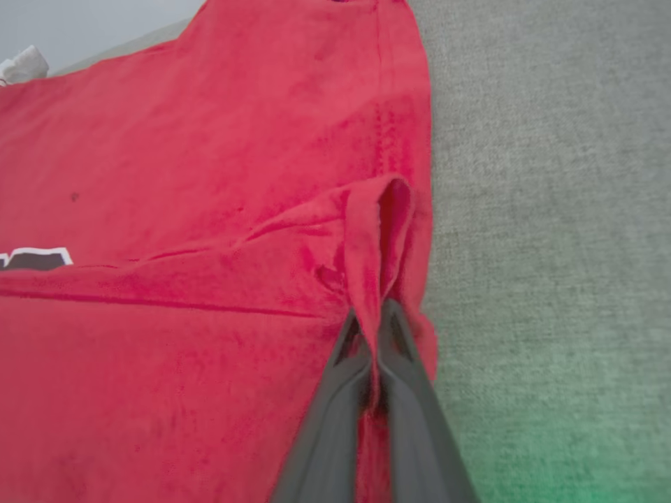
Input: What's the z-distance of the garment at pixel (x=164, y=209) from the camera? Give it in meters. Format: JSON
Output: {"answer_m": 0.140}
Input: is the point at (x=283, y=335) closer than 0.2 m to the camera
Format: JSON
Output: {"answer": true}
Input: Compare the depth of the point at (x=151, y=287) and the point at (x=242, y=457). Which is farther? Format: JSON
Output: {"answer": "point at (x=151, y=287)"}
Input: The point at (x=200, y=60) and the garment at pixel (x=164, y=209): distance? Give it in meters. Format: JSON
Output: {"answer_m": 0.088}
